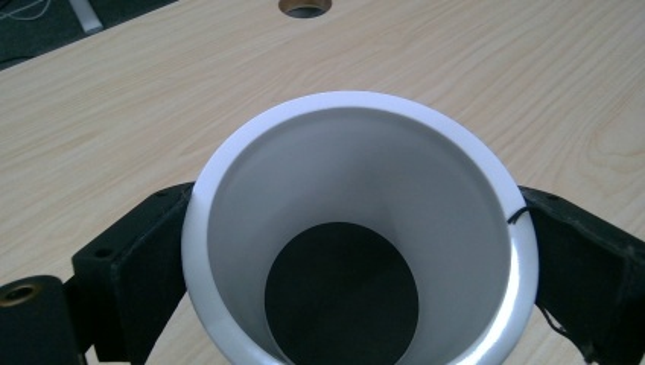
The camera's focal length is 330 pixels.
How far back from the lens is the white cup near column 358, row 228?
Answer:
144 mm
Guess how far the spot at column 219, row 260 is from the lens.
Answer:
87 mm
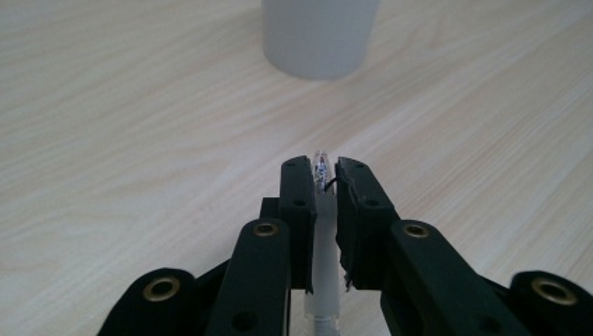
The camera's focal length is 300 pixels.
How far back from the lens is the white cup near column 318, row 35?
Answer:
198 mm
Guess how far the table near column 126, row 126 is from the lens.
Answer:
191 mm
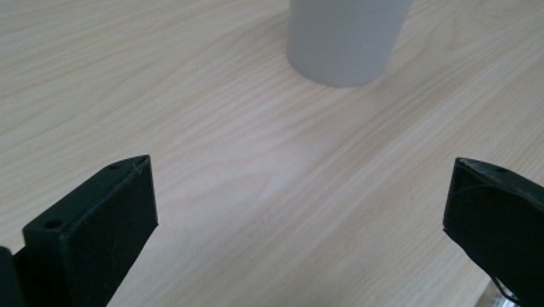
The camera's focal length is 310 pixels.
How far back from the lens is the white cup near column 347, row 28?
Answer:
195 mm
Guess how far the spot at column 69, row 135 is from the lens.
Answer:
199 mm
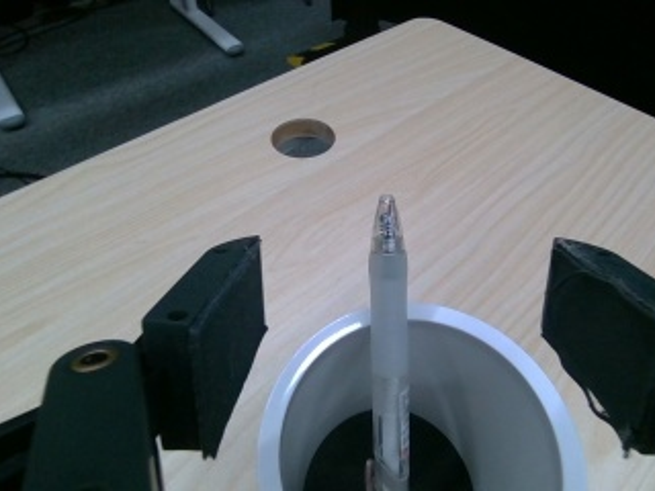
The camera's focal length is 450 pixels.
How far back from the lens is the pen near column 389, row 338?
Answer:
104 mm
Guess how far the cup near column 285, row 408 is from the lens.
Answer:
125 mm
